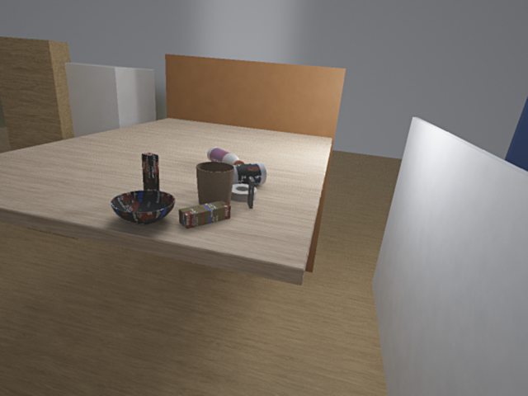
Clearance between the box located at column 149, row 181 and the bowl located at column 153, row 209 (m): 0.029
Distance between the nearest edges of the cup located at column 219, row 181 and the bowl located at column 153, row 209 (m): 0.063
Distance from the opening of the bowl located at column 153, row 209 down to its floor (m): 0.035
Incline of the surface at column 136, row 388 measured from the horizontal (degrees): 0
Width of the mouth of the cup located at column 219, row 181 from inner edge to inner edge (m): 0.075
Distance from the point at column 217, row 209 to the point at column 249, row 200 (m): 0.094
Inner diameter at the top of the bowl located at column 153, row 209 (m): 0.101
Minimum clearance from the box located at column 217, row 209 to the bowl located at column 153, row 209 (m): 0.010
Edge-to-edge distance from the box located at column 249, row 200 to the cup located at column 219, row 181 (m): 0.031
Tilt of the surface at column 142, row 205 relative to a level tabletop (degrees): 42
